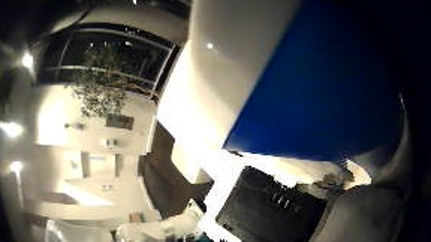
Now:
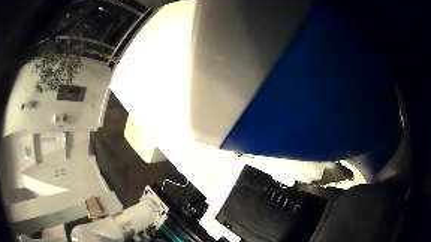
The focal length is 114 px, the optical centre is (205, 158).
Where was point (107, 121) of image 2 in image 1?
[154, 147]
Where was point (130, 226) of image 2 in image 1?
[173, 231]
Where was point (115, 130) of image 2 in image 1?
[164, 156]
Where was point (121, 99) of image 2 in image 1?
[168, 127]
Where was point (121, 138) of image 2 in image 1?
[169, 162]
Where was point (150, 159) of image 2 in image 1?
[195, 179]
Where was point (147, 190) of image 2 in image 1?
[190, 202]
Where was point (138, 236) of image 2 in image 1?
out of view
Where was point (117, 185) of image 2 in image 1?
[162, 205]
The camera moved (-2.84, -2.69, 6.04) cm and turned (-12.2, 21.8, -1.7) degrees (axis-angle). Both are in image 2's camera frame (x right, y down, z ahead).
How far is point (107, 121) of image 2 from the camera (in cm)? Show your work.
In image 1: (154, 147)
Lens distortion: too large to triangulate
Depth ≈ 216.8 cm
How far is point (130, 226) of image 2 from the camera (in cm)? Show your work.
In image 1: (173, 231)
Lens distortion: too large to triangulate
Depth ≈ 29.0 cm
